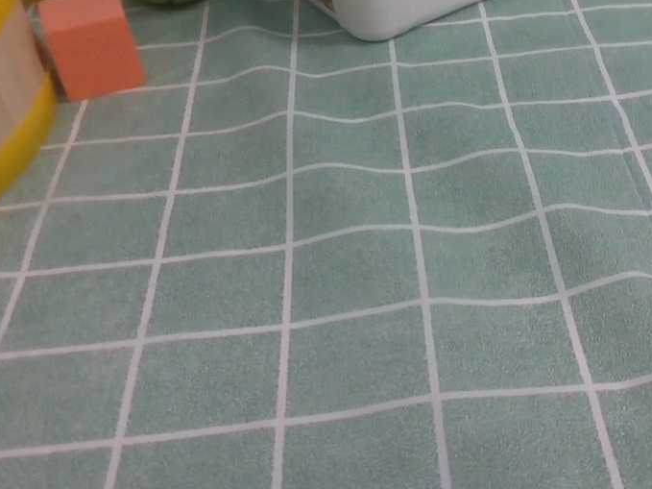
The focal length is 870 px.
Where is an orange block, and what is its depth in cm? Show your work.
Location: (89, 39)
Opposite edges: (51, 55), (131, 31)
Size in pixels = √((131 − 51)² + (55 − 31)²) = 84 px
Physical size ≈ 3.6 cm
Depth = focal length × physical size / size in pixels = 870 × 3.6 / 84 = 37.3 cm
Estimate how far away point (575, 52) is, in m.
0.411
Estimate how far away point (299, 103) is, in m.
0.388
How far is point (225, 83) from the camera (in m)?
0.406
